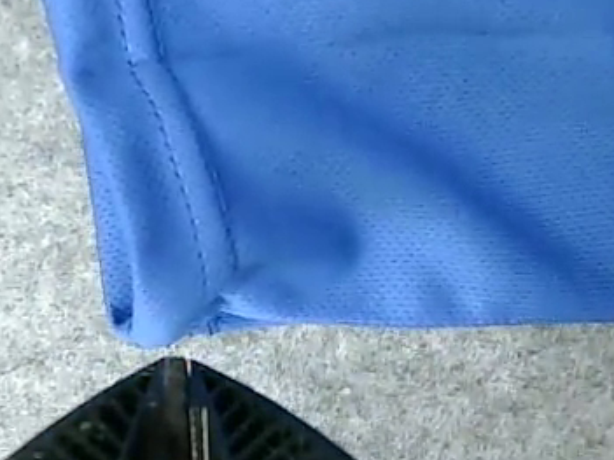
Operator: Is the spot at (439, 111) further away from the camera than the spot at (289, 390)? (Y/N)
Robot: N
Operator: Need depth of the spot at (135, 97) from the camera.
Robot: roughly 0.145 m
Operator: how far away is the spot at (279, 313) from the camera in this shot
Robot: roughly 0.154 m
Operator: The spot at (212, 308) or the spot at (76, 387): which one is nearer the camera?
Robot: the spot at (212, 308)
